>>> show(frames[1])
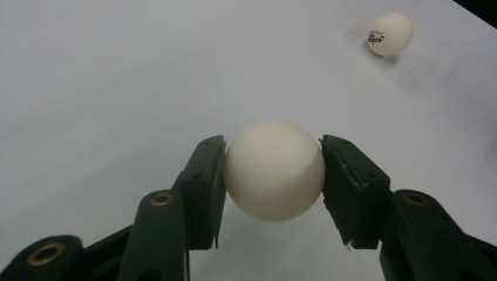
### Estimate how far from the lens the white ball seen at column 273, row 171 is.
3.3 in.

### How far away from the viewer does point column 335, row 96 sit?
8.7 in.

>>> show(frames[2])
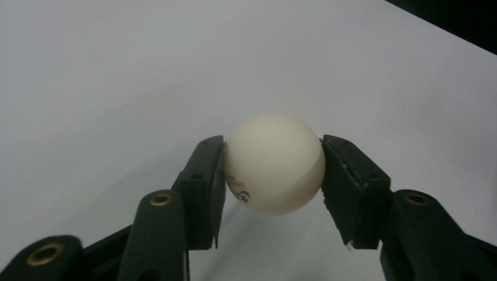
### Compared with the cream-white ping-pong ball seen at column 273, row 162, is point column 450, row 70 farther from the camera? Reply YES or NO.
YES.

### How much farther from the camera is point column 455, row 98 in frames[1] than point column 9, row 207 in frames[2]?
5.2 in.

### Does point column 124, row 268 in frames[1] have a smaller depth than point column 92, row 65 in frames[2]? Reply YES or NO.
YES.

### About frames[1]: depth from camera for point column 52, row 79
6.6 in.

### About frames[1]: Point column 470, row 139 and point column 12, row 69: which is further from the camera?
Point column 470, row 139.

